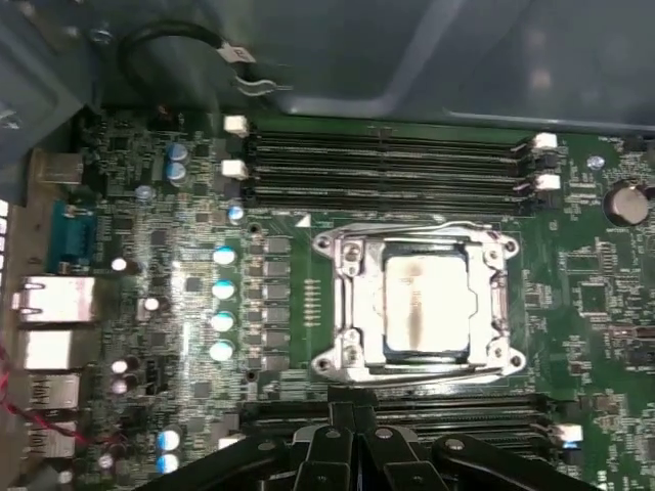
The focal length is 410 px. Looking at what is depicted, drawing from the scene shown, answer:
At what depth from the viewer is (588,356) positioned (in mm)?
204

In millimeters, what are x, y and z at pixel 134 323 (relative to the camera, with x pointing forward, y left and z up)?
(179, 85, -32)

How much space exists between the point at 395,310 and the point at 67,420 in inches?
5.61

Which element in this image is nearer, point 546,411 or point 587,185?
point 546,411

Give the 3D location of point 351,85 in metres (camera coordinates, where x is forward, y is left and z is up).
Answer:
(0.182, -0.012, 0.075)

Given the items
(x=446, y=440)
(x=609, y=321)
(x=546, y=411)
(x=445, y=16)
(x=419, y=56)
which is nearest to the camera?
(x=446, y=440)

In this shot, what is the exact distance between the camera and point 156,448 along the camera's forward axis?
17.3 cm

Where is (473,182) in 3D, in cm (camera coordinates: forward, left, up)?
(20.4, -7.4, 3.5)

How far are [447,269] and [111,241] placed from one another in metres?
0.156

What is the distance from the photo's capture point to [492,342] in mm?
192

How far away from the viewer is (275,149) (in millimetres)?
195

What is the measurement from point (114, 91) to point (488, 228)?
0.607ft

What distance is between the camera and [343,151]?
0.200 meters

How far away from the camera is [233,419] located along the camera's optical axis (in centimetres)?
17.4

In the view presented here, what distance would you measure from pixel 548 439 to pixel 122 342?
0.198m

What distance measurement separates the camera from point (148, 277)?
0.600 feet

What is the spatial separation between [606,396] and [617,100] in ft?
0.475

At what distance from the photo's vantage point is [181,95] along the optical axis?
183mm

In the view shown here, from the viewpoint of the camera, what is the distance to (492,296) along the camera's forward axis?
0.195 meters

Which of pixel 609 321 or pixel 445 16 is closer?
pixel 445 16

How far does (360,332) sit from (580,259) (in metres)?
0.124

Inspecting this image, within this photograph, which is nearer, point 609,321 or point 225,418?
point 225,418

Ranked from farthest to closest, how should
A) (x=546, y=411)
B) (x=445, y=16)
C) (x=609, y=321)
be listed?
(x=609, y=321) > (x=546, y=411) > (x=445, y=16)
